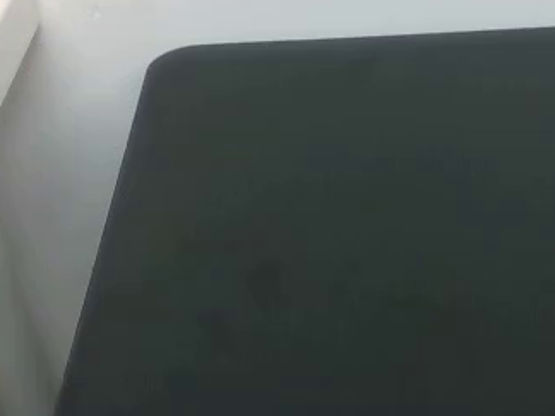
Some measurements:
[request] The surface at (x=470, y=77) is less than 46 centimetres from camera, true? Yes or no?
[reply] No.
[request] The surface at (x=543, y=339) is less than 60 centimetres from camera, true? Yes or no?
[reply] Yes.
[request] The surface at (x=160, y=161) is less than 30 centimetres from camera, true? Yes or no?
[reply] No.
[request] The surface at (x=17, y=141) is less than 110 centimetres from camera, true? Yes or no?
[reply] Yes.
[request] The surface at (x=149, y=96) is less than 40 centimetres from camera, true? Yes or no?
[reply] No.
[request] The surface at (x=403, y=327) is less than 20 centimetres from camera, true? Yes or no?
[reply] No.
